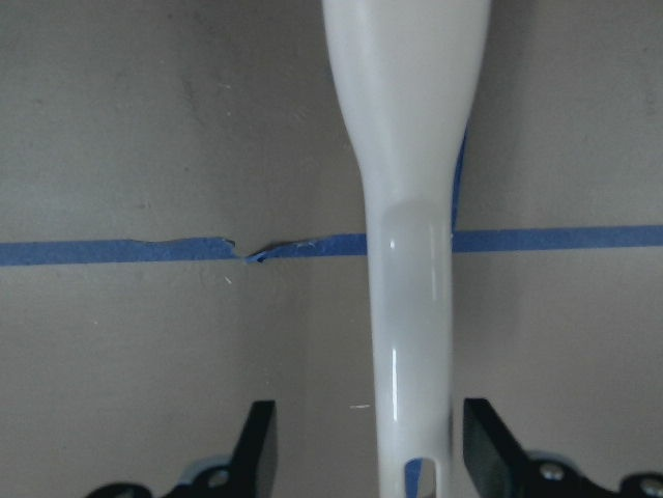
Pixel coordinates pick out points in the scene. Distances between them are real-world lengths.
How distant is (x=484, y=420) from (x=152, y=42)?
0.153m

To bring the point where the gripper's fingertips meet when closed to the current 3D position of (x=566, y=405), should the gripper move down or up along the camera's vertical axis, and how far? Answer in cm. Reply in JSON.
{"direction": "down", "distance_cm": 2.2}

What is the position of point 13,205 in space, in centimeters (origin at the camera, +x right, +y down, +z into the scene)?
(-12.0, -1.5, 17.6)

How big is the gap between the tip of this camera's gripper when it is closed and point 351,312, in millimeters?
59

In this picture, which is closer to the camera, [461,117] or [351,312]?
[461,117]

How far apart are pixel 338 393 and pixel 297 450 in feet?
0.145

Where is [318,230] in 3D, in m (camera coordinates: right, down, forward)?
(-0.008, -0.006, 0.190)

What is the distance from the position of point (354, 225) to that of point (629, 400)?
179mm

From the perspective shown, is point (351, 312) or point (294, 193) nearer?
point (294, 193)

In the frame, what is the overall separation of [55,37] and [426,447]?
170 mm

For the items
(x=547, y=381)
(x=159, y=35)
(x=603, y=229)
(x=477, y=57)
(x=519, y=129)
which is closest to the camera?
(x=477, y=57)

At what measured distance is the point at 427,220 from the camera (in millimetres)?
123

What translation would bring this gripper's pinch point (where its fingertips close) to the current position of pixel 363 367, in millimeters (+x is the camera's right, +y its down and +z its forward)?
(1, -3, 65)

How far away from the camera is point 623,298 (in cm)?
21.5

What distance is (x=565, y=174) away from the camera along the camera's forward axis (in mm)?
185

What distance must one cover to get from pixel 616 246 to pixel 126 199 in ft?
0.652

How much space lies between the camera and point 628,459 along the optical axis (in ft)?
0.885

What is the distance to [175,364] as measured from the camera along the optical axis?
0.217 m

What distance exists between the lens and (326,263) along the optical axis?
197mm

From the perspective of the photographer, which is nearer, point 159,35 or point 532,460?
point 532,460

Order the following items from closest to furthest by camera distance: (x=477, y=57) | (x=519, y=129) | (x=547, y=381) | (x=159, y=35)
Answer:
(x=477, y=57) → (x=159, y=35) → (x=519, y=129) → (x=547, y=381)

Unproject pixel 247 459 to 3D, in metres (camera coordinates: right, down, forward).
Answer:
(-0.022, 0.051, 0.114)

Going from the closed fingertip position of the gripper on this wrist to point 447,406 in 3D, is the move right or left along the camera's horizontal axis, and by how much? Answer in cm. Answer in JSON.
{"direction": "right", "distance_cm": 2.1}

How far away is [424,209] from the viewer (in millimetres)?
123

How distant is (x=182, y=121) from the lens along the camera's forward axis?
0.546ft

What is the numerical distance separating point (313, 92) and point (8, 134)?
0.348 feet

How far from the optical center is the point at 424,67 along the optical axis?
109 millimetres
